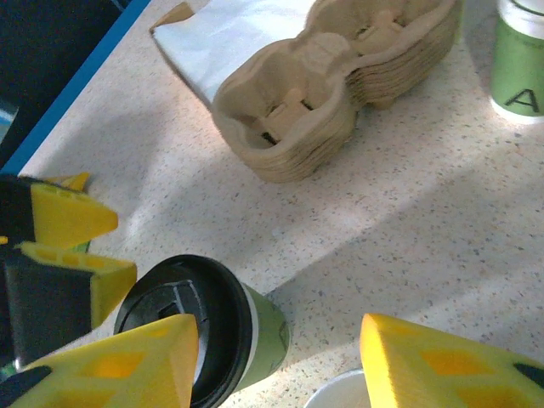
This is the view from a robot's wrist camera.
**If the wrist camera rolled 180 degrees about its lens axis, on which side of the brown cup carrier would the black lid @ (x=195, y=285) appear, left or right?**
right

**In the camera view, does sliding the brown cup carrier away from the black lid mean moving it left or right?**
right

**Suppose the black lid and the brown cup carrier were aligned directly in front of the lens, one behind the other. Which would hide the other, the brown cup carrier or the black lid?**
the black lid

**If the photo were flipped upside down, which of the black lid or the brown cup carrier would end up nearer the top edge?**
the black lid

